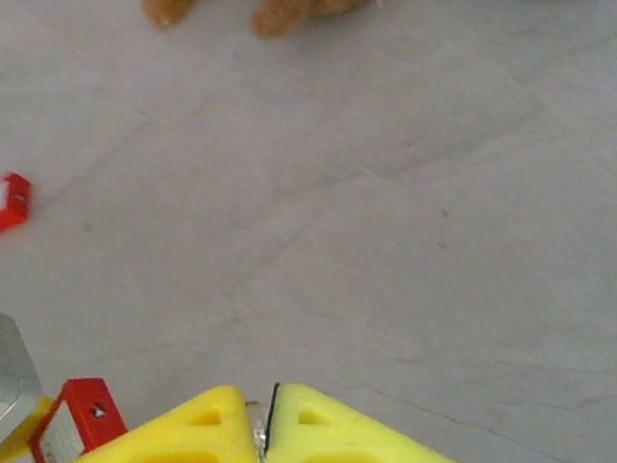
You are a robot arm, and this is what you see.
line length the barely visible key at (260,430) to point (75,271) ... 0.347 m
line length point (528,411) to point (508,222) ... 0.089 m
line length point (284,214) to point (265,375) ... 0.095 m
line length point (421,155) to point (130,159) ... 0.216 m
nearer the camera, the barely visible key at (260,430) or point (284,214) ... the barely visible key at (260,430)
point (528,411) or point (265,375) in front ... point (528,411)
